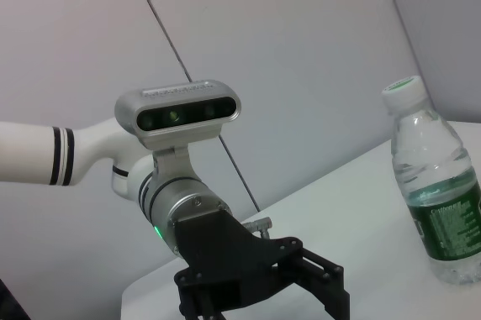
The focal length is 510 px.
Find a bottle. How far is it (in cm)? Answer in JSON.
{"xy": [441, 198], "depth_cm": 40.4}
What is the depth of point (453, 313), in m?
0.408
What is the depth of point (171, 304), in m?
0.679
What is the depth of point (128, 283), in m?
0.868
